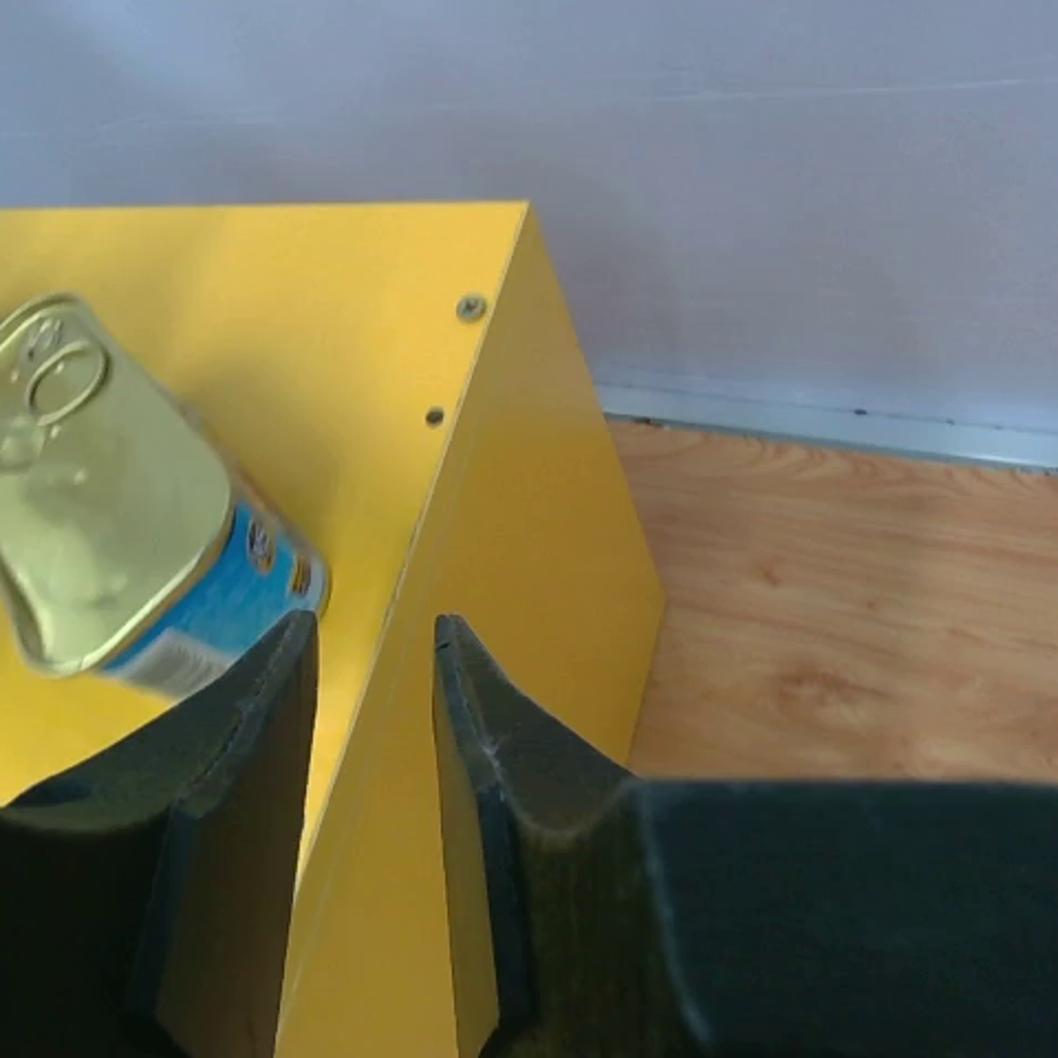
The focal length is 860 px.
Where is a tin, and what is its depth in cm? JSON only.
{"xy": [139, 563], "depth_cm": 16.8}
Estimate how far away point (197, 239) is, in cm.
27.9
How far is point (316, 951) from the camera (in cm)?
19.1
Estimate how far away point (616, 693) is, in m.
0.441
